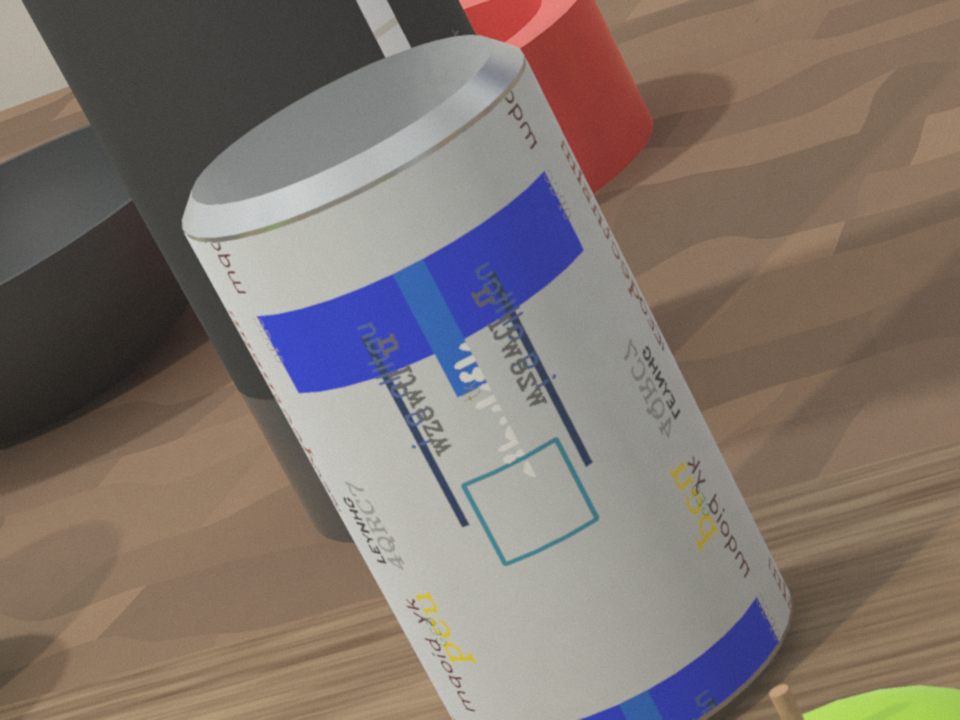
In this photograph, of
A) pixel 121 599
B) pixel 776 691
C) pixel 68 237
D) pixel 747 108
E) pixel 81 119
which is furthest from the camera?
pixel 81 119

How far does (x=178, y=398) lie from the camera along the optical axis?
0.809 metres

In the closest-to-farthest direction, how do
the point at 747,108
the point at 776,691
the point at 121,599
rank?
1. the point at 776,691
2. the point at 121,599
3. the point at 747,108

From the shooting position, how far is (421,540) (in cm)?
47.6

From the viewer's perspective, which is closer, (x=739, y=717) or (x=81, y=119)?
(x=739, y=717)

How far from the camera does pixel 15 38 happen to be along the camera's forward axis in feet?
4.346

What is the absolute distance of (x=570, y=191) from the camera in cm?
47.2

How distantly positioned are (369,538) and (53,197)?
0.475 m

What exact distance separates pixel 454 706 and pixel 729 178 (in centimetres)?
28.8

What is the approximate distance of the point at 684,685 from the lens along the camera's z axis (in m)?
0.484

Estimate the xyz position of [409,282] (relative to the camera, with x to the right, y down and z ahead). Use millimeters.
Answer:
(-12, -13, 455)

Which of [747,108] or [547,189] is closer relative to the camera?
[547,189]

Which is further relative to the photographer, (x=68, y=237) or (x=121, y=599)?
(x=68, y=237)

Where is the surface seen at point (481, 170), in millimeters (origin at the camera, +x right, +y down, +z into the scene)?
(0, -31, 456)

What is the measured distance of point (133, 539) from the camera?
72.0 cm

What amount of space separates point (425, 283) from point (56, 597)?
281 mm

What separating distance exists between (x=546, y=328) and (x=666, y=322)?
22.0 centimetres

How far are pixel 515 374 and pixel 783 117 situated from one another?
33.6 centimetres

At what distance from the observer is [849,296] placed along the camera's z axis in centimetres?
64.2

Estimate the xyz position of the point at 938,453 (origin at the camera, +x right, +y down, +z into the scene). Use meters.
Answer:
(0.090, 0.018, 0.547)

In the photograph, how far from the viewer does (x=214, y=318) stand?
63.3 cm

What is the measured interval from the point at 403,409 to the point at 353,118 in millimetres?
51

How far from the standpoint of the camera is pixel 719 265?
2.295 feet
